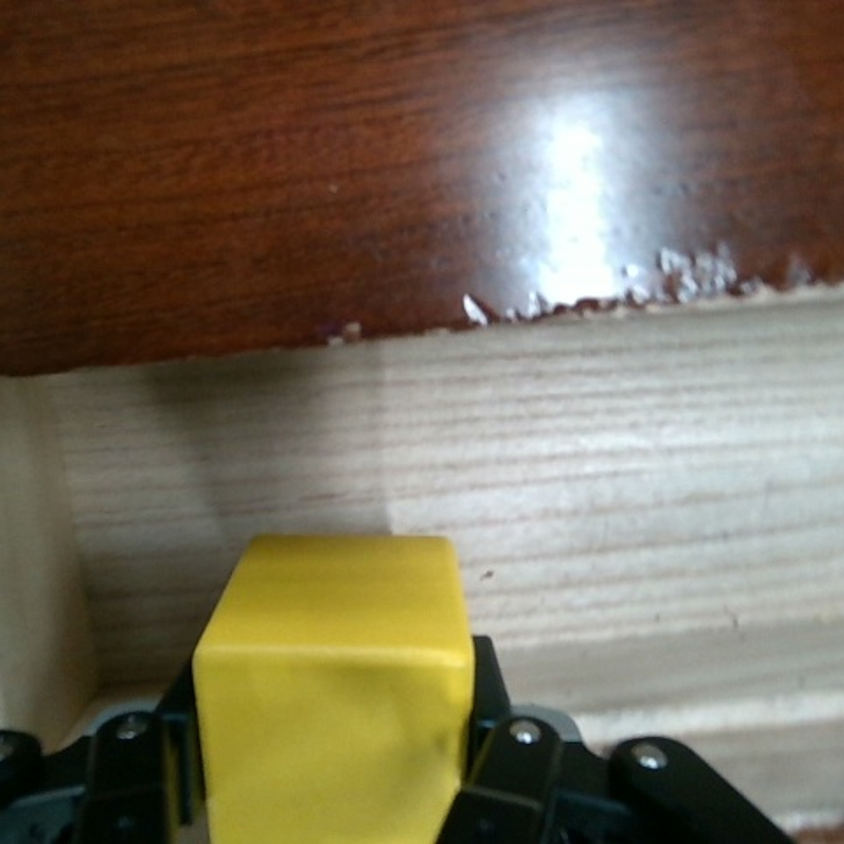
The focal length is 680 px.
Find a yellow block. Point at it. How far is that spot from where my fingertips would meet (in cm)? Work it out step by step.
Where the fingertips would meet: at (351, 672), depth ≈ 16.4 cm
Yellow block: at (334, 654), depth ≈ 12.4 cm
Forward = object depth - fingertip depth = 12.4 - 16.4 = -4.0 cm
Right of the fingertips ≈ 0.0 cm
Down from the fingertips ≈ -1.8 cm
Straight-line distance = √(forward² + right² + down²) = √((-4.0)² + 0.0² + (-1.8)²) = 4.4 cm
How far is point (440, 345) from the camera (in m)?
0.203
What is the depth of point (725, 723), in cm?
18.2
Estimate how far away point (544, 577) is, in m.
0.214
